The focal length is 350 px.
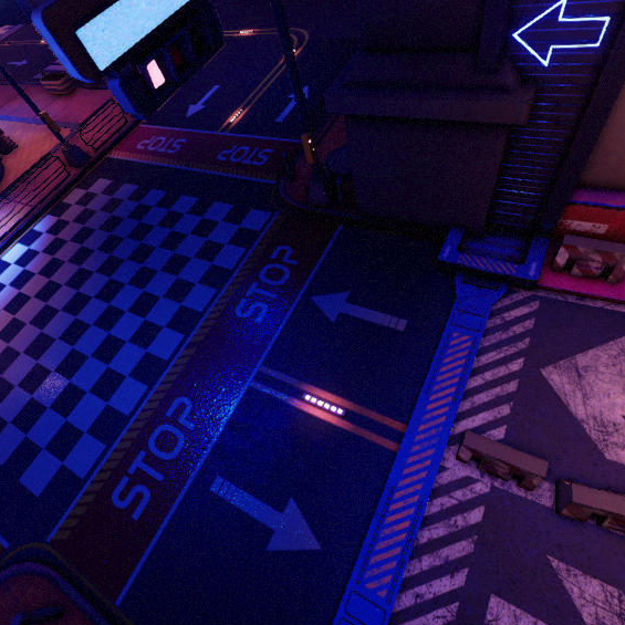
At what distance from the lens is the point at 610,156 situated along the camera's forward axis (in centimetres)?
810

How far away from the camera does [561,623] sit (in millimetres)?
5748

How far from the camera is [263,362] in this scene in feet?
32.3

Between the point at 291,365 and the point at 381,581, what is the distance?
514 centimetres

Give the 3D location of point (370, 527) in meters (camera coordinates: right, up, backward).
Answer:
(1.18, -4.41, -7.06)

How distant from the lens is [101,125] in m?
20.1

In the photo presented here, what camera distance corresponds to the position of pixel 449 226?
10443 mm

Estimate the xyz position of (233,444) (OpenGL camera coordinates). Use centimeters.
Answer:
(-196, -331, -874)

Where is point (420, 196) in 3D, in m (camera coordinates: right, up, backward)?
(3.05, 3.24, -10.07)

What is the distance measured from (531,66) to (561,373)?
633 cm

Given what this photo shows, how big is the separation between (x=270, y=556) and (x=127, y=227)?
13.2 metres

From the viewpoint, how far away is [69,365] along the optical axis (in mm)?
11383

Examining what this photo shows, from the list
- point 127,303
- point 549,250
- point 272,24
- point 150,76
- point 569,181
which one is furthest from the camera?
point 272,24

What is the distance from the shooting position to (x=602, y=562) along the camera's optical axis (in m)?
6.05

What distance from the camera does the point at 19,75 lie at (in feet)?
94.8

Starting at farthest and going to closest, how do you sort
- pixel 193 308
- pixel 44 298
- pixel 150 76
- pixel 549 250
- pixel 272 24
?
pixel 272 24
pixel 44 298
pixel 193 308
pixel 549 250
pixel 150 76

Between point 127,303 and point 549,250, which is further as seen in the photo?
point 127,303

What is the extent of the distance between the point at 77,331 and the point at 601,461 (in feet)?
48.9

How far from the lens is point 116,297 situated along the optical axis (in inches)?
497

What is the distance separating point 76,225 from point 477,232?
16.0m

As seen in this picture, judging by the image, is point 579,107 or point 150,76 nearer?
point 150,76

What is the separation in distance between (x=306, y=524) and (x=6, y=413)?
33.0 ft

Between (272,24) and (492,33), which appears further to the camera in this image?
(272,24)
